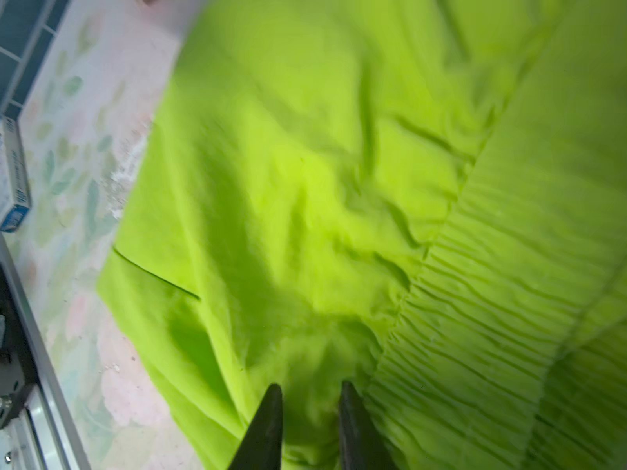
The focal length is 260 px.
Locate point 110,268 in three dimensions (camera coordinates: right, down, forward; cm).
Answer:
(-12.8, 2.0, 16.3)

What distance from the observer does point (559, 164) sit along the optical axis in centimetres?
9.1

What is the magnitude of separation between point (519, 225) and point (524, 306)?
0.03m

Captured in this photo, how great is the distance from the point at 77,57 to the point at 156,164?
0.34 m

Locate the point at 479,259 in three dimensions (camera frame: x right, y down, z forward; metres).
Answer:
(0.059, 0.008, 0.095)

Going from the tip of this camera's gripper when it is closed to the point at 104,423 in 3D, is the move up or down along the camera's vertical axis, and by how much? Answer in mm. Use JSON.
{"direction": "down", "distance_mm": 92}

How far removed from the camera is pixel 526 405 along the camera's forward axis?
87mm

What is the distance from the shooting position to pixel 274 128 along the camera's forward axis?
0.443ft

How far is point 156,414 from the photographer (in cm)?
18.7

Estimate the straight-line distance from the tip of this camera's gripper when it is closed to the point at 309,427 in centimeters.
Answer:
1.8

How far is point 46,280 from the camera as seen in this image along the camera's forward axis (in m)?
0.28

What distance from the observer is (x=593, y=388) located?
0.09 metres

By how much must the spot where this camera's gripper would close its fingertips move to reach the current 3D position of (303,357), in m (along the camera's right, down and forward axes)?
(0.000, -0.005, 0.017)

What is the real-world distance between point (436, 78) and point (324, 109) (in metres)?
0.05

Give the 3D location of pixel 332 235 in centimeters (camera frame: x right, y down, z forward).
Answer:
(0.9, 0.1, 12.1)

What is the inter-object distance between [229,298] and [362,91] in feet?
0.36

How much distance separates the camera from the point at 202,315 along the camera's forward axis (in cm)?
13.8

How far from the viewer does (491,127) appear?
0.10 m

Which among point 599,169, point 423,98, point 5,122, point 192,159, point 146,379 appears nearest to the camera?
point 599,169

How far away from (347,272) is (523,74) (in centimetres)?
9.8

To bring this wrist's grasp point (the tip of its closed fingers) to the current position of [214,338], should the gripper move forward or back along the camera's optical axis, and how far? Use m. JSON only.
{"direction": "forward", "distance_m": 0.028}

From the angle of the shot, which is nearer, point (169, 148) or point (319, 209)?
point (319, 209)

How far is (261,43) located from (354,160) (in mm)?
83

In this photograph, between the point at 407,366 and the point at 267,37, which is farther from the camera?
the point at 267,37

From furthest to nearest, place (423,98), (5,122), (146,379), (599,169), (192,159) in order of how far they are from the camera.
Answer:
(5,122) → (146,379) → (192,159) → (423,98) → (599,169)

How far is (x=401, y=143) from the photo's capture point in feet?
0.38

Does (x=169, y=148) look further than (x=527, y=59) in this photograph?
Yes
